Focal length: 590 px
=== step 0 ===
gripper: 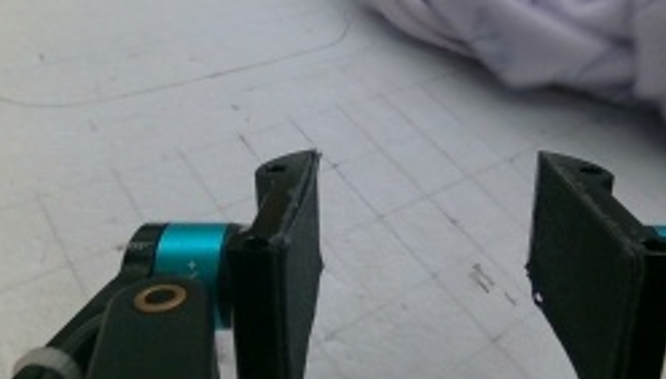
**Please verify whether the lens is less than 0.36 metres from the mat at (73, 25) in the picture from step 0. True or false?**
True

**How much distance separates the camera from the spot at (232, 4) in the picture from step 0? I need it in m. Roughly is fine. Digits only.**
0.24

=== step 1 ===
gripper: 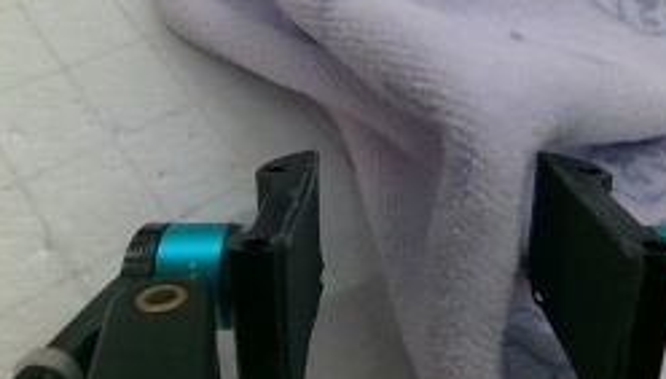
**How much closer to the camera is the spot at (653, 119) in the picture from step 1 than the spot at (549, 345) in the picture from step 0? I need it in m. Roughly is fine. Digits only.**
0.04

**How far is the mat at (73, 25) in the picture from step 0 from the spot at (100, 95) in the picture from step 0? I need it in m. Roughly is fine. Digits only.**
0.04

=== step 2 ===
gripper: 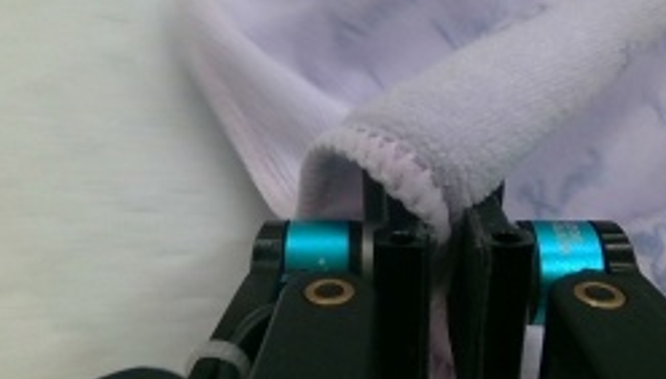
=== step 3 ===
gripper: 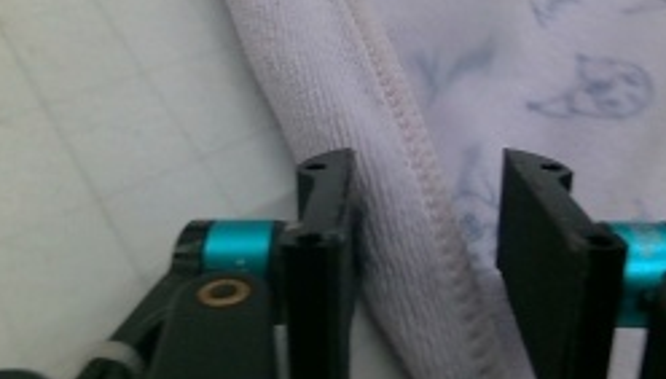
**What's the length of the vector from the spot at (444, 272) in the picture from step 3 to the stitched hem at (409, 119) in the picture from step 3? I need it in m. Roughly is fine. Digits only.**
0.03

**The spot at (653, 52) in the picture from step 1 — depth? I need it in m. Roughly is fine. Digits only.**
0.13

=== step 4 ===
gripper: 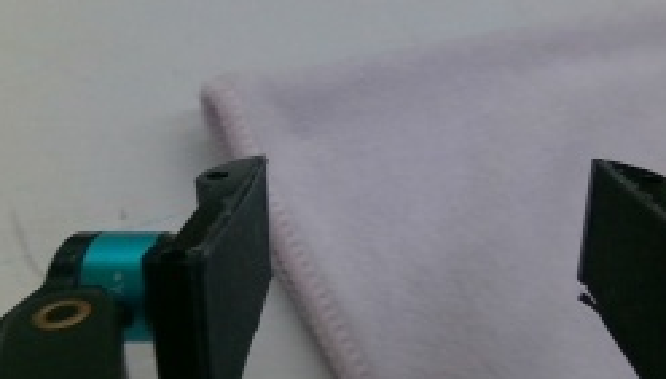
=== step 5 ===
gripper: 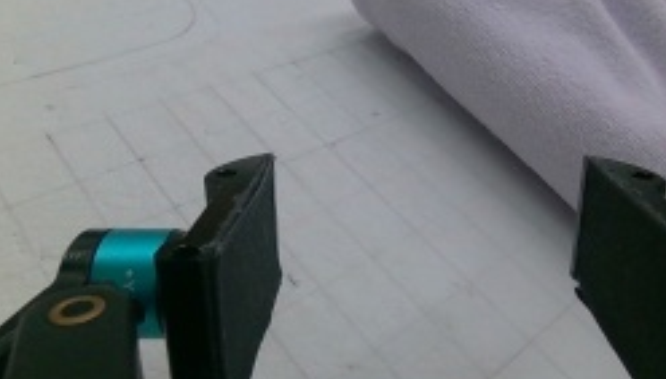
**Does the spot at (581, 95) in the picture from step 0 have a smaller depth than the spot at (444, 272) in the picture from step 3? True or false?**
False

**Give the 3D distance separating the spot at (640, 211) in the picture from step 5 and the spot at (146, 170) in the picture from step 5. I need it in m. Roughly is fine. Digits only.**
0.15

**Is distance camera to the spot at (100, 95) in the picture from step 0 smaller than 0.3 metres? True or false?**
True

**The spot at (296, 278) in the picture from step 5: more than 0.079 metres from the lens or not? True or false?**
True

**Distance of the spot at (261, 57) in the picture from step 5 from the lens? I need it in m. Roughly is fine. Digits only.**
0.24

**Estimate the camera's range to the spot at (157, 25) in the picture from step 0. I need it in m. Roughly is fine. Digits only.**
0.22

